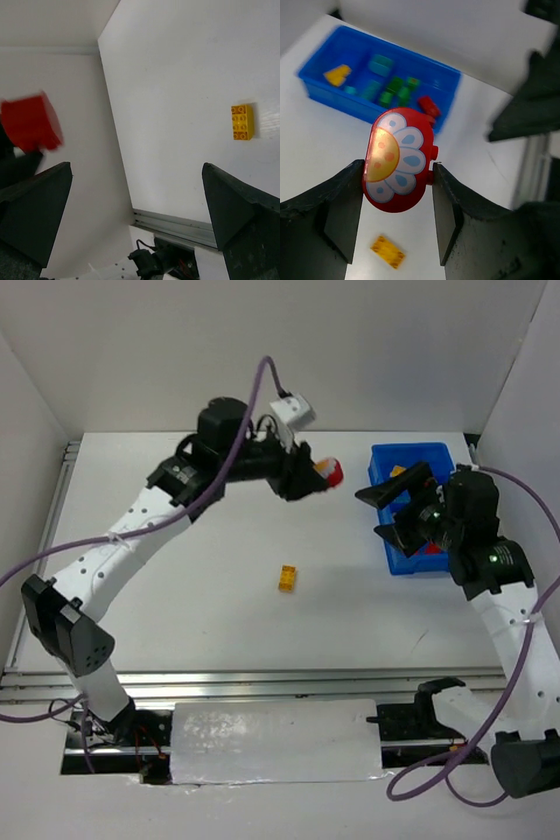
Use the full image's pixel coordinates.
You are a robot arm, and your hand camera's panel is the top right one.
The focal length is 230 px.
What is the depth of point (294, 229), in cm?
5.7
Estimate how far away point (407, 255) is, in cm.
45.0
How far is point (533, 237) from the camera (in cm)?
3.7
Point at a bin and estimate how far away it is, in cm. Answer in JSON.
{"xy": [320, 87], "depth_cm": 50.1}
